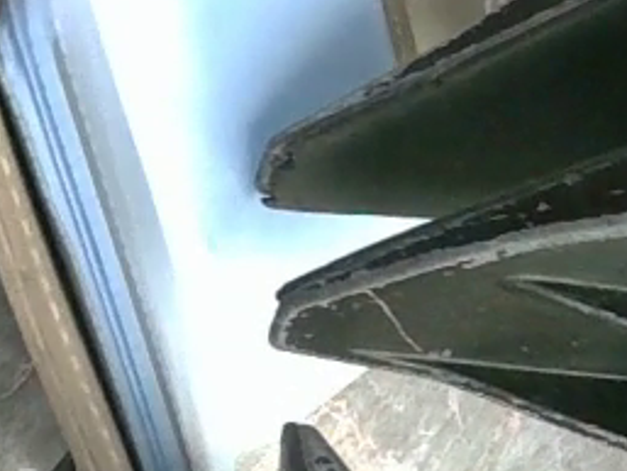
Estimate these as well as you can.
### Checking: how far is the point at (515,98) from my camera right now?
approx. 6.8in

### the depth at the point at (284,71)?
approx. 7.7in

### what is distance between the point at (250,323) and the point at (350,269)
approx. 1.8in

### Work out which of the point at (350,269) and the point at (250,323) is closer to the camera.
the point at (350,269)

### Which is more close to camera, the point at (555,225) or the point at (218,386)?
the point at (555,225)

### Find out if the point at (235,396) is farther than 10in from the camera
nope

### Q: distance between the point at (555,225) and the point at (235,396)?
approx. 3.1in

